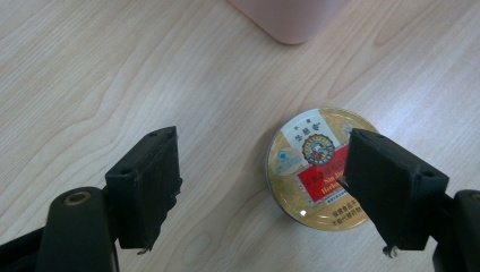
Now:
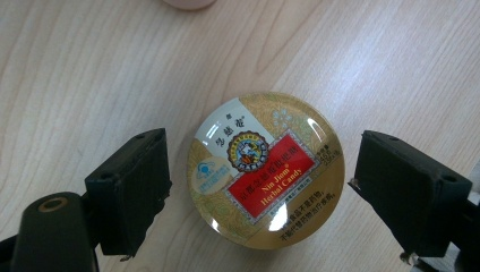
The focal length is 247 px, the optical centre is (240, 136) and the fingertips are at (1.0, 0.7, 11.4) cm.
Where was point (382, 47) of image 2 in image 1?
[431, 96]
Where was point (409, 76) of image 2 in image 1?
[453, 123]
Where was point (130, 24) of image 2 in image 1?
[240, 46]
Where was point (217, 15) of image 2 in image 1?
[305, 51]
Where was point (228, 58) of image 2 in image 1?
[308, 82]
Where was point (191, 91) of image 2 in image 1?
[275, 101]
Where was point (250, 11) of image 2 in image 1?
[330, 53]
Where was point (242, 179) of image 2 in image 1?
[309, 169]
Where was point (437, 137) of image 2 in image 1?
[474, 177]
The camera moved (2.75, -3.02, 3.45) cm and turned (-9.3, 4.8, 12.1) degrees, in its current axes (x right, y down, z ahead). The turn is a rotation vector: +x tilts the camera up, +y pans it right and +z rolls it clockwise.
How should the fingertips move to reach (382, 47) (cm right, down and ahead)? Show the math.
Match in image 1: (431, 96)
Lens distortion: small
With the camera's turn undone = (431, 96) rotated by (9.3, -4.8, -12.1) degrees = (392, 20)
Disparity in y = 20 - 47 = -27 px
Pixels from centre = 20 - 136 = -116 px
Depth = (focal length · move down - pixels from centre · move ahead) / disparity = (247 · (-3.02) - (-116) · 3.45) / (-27) = (-745.94 - (-400.2)) / (-27) = -345.74 / (-27) = 12.8 cm
Right of the camera = (x - centre x) · depth / focal length = (382 - 240) · 12.8 / 247 = 7.4 cm
Down from the camera = (y - centre y) · depth / focal length = (47 - 136) · 12.8 / 247 = -4.6 cm
From the fingertips = (right, down, depth) - fingertips = (7.4, -4.6, 12.8) - (1.0, 0.7, 11.4) = (6.4, -5.3, 1.4) cm
Between the fingers? no
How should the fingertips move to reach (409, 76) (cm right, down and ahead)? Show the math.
Match in image 1: (453, 123)
Lens distortion: small
With the camera's turn undone = (453, 123) rotated by (9.3, -4.8, -12.1) degrees = (415, 43)
Disparity in y = 43 - 76 = -33 px
Pixels from centre = 43 - 136 = -93 px
Depth = (focal length · move down - pixels from centre · move ahead) / disparity = (247 · (-3.02) - (-93) · 3.45) / (-33) = (-745.94 - (-320.85)) / (-33) = -425.09 / (-33) = 12.9 cm
Right of the camera = (x - centre x) · depth / focal length = (409 - 240) · 12.9 / 247 = 8.8 cm
Down from the camera = (y - centre y) · depth / focal length = (76 - 136) · 12.9 / 247 = -3.1 cm
From the fingertips = (right, down, depth) - fingertips = (8.8, -3.1, 12.9) - (1.0, 0.7, 11.4) = (7.8, -3.8, 1.5) cm
Between the fingers? no
